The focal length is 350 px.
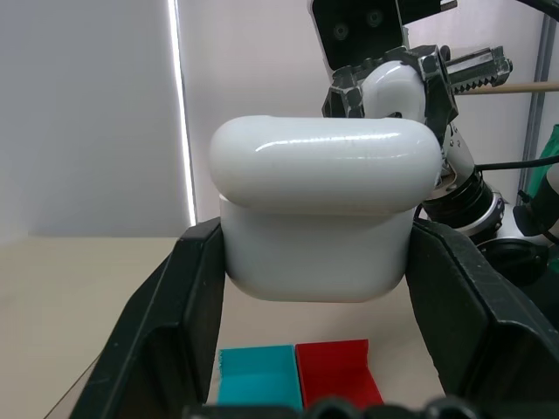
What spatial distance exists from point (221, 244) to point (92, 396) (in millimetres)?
47

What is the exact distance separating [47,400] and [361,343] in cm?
29.7

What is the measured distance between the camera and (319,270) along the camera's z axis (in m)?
0.091

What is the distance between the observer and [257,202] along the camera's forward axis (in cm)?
7.8

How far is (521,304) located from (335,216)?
4.1cm

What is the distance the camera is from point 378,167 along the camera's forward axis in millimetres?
73

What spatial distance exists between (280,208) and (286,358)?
0.278 metres

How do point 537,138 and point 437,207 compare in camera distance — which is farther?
point 537,138

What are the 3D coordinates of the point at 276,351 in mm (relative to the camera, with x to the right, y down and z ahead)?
(-3, 132, 320)

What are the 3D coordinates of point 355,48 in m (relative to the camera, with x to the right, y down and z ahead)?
(0.038, -0.082, 0.173)

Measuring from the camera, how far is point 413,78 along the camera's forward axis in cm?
12.8

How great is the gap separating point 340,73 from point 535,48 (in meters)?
1.004

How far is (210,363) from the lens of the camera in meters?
0.076

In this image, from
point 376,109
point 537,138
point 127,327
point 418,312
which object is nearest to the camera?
point 127,327

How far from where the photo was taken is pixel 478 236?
30.6 centimetres

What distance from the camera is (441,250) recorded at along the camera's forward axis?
0.253 feet

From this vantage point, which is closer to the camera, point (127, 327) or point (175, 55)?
point (127, 327)

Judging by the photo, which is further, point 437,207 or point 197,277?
point 437,207

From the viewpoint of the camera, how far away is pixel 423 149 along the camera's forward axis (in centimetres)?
7.5

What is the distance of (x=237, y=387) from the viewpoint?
0.310 metres

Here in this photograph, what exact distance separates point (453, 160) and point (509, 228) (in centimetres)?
9.6

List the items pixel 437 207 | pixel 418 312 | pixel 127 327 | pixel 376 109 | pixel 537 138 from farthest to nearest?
pixel 537 138 > pixel 437 207 > pixel 376 109 > pixel 418 312 > pixel 127 327

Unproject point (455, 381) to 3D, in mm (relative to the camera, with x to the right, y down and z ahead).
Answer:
(35, 35, 68)
